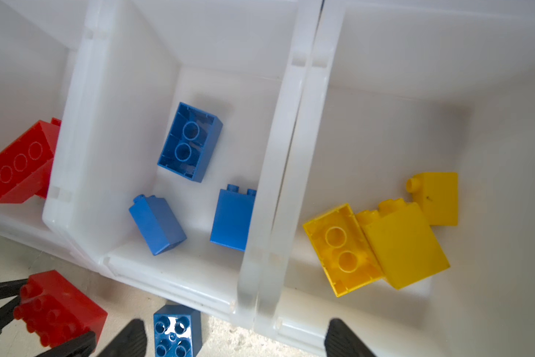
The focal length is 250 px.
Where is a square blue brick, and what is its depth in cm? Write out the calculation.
Position in the image: (177, 320)
Opposite edges: (154, 333), (201, 331)
Apparent span = sqrt((201 - 154)^2 + (333 - 331)^2) = 47 px
Real span: about 3.6 cm
Depth = focal length * real span / apparent span = 250 * 3.6 / 47 = 19.1 cm
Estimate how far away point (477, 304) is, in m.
0.131
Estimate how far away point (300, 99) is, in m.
0.118
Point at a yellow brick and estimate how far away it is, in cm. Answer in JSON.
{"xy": [349, 261], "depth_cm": 16.0}
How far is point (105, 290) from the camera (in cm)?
22.6
